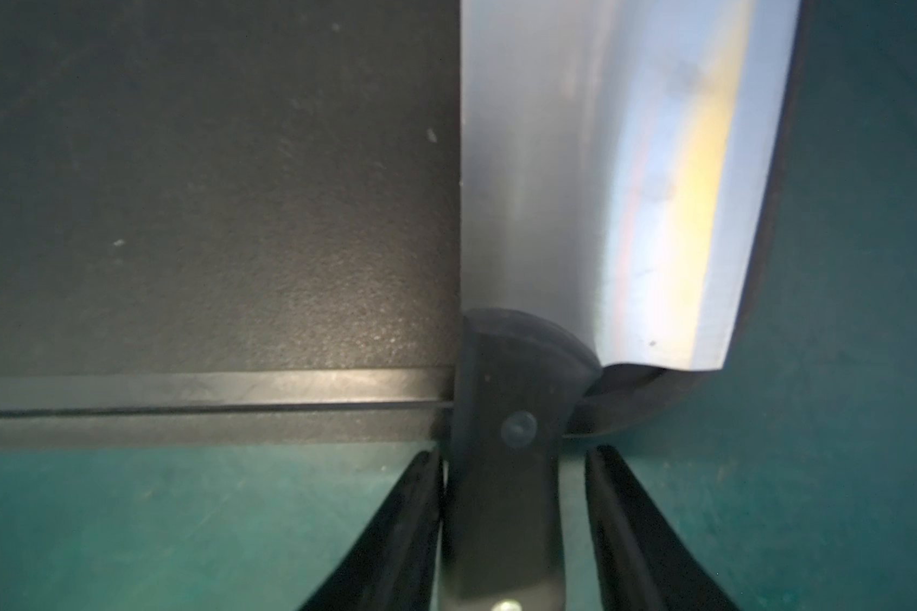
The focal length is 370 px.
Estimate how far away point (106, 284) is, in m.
0.085
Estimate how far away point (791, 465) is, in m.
0.105
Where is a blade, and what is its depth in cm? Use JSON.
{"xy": [627, 60], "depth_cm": 7.4}
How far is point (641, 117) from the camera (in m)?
0.077
